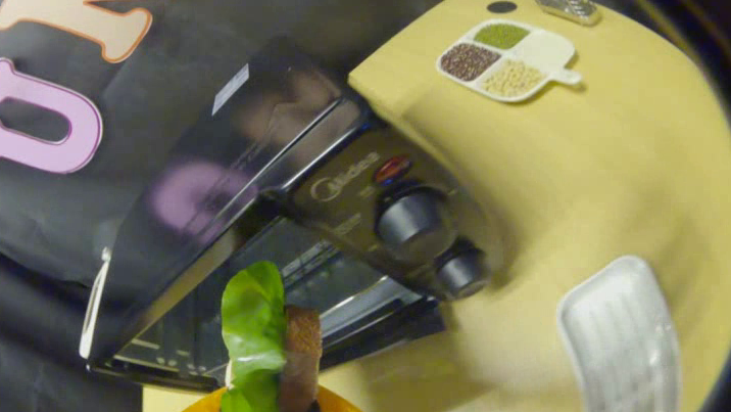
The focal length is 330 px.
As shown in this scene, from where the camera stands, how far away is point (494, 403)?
18.2 cm

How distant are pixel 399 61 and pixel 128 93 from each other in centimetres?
46.7

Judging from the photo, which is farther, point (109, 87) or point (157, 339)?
point (109, 87)

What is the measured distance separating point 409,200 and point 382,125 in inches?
1.40

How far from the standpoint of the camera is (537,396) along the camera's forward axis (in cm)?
16.9

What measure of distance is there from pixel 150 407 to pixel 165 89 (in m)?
0.67

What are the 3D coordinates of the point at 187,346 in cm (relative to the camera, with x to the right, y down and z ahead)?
(-16.4, 15.2, 25.8)

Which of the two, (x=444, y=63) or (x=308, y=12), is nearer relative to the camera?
(x=444, y=63)

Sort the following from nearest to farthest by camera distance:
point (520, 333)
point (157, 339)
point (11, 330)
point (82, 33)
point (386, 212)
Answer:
point (386, 212) → point (520, 333) → point (157, 339) → point (82, 33) → point (11, 330)

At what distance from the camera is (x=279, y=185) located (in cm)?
11.0

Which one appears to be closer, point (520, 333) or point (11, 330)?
point (520, 333)

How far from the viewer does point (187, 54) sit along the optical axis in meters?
0.46

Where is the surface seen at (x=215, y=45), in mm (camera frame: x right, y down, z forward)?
(-221, -323, 467)

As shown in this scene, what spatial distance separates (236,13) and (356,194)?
1.677ft

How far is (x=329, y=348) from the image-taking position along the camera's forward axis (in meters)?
0.24

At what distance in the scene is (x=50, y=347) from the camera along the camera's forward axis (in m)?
0.47

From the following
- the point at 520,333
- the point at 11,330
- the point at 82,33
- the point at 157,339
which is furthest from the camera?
the point at 11,330

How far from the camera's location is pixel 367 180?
0.12 meters

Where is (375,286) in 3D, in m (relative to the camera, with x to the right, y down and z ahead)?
(0.010, 0.074, 0.268)

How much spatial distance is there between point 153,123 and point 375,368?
1.988 ft

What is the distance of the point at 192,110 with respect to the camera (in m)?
0.55

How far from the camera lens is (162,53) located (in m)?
0.44

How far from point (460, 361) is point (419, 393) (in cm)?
4.3
